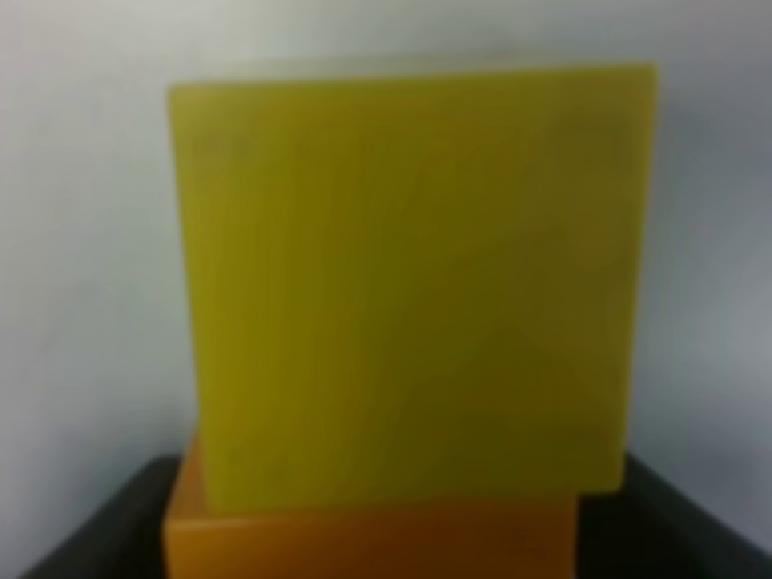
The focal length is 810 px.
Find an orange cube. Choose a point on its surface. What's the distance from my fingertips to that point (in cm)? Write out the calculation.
Where the fingertips would meet: at (365, 490), depth: about 12.0 cm
Orange cube: at (373, 554), depth: about 9.1 cm
Forward = object depth - fingertip depth = 9.1 - 12.0 = -2.9 cm
Right of the fingertips: about 0.0 cm
Down from the fingertips: about 0.0 cm
Straight-line distance = sqrt(forward^2 + right^2 + down^2) = sqrt((-2.9)^2 + 0.0^2 + 0.0^2) = 2.9 cm
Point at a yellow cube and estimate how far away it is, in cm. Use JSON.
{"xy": [413, 289], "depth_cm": 8.0}
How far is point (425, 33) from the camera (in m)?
0.107
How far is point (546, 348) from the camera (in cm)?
8.3
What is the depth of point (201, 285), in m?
0.079
